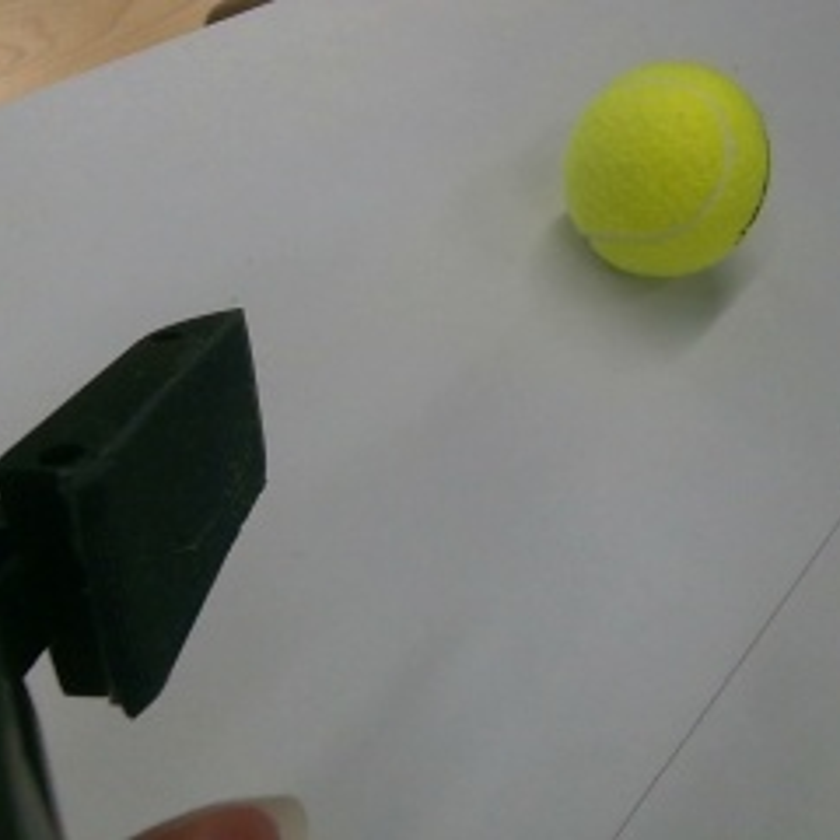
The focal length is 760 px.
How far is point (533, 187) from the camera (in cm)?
28.3
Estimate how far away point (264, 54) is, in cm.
30.2
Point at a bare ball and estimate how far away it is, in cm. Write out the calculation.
Location: (666, 169)
Edge pixels: (666, 61), (666, 278)
Apparent span = 278 − 61 = 217 px
Real span ≈ 6.5 cm
Depth = focal length × real span ÷ apparent span = 760 × 6.5 ÷ 217 = 22.8 cm
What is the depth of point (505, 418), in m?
0.227
